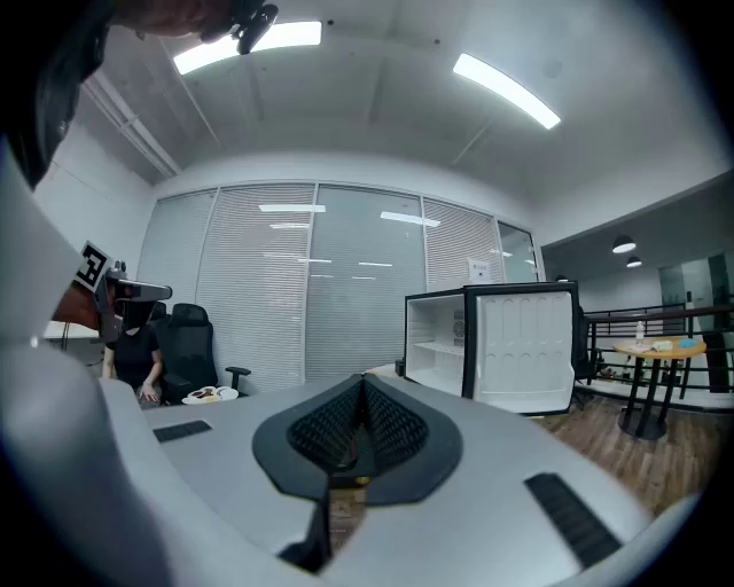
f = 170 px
Please report the distance between the lens and the fridge @ 493,345. -> 48.7 cm
How far is pixel 262,311 from where the picture was taken? -> 132.2 cm
Which has the larger distance to the camera, pixel 452,376 or pixel 429,306? -> pixel 429,306
Distance, the fridge @ 493,345 to pixel 514,307? -> 14.3 cm
depth check: pixel 367,186 beyond pixel 514,307? -> yes
Measure pixel 262,311 to pixel 452,376, straight line. -> 145.5 cm
Of pixel 410,170 and pixel 276,361, which lies nearer to the camera? -> pixel 276,361
